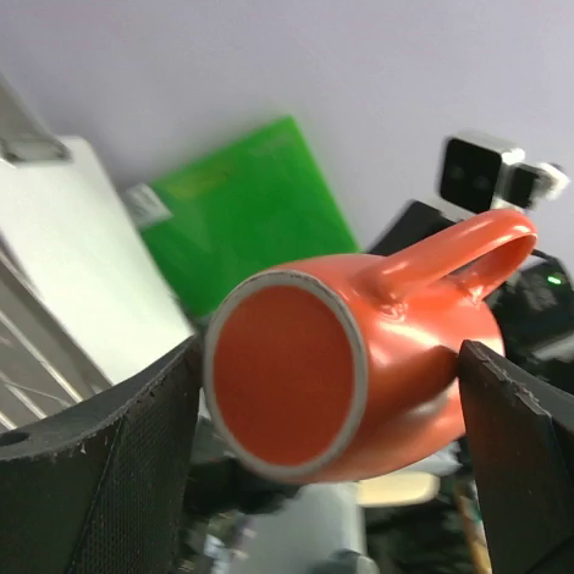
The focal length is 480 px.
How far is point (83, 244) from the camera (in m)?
0.547
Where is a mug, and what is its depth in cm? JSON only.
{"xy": [330, 351], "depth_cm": 11.8}
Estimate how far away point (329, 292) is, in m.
0.118
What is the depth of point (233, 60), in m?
0.595
